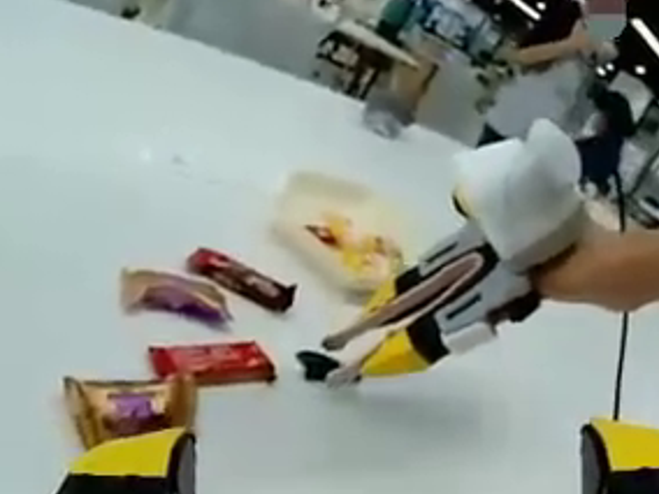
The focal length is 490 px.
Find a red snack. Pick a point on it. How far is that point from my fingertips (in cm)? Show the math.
Where the fingertips would meet: pixel (368, 394), depth ≈ 12.4 cm
Red snack: pixel (205, 263), depth ≈ 38.9 cm
Ahead = object depth - fingertip depth = 38.9 - 12.4 = 26.5 cm
Right of the fingertips ≈ -14.1 cm
Down from the fingertips ≈ -0.2 cm
Straight-line distance = √(ahead² + right² + down²) = √(26.5² + (-14.1)² + (-0.2)²) = 30.0 cm
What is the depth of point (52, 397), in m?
0.22
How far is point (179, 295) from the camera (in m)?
0.33
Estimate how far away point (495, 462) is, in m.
0.36
